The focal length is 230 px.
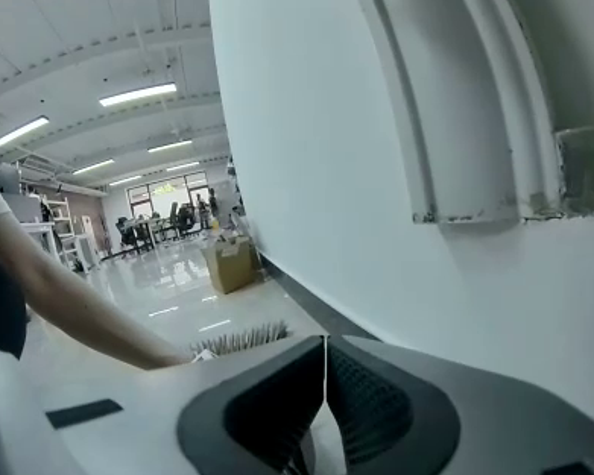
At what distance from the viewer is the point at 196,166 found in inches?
182.11

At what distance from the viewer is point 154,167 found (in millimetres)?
4429

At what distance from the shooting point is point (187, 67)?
3.24 m

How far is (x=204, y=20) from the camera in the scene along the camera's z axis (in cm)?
237.2

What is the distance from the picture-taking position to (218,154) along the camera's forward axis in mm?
4641

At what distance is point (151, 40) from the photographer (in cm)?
227.5

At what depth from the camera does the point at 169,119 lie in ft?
13.57

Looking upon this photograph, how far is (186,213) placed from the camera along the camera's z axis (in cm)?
455.9

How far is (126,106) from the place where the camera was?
361.3 cm
